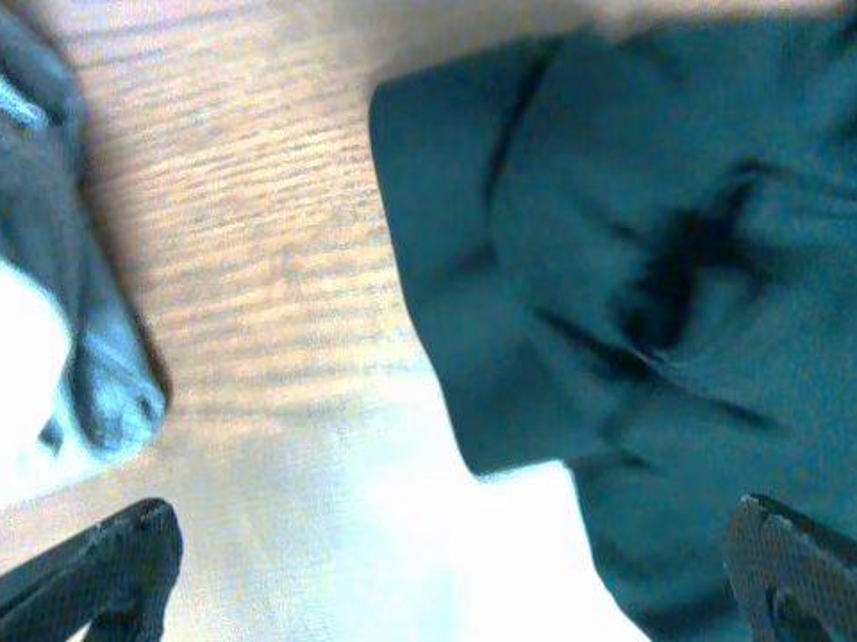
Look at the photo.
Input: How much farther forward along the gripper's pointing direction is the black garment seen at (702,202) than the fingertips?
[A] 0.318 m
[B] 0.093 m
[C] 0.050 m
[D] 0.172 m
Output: D
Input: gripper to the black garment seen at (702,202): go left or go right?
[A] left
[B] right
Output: B
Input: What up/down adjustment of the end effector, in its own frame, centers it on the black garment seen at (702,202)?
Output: Up: 0.010 m
